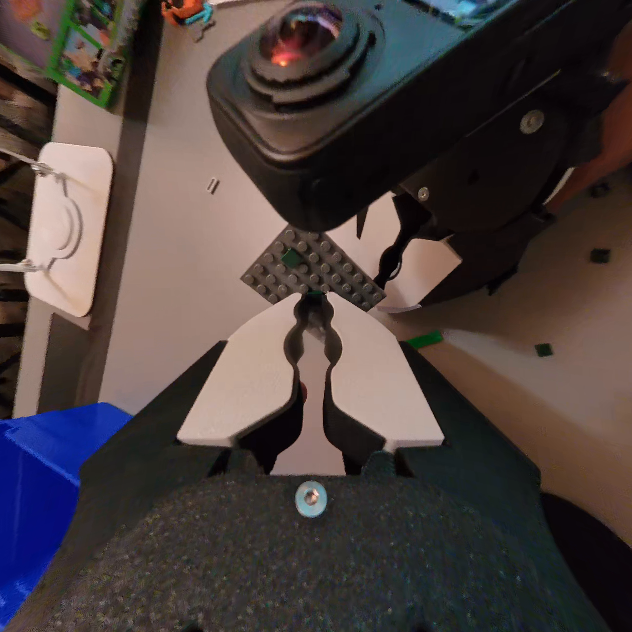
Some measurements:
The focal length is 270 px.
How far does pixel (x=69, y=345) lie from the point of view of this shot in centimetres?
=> 38.7
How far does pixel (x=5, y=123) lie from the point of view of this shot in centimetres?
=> 104.5
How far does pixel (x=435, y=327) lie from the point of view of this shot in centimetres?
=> 20.9
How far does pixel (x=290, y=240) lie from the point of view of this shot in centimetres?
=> 13.1
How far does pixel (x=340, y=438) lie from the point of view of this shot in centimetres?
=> 7.2
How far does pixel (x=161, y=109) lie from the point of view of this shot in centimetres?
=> 30.7
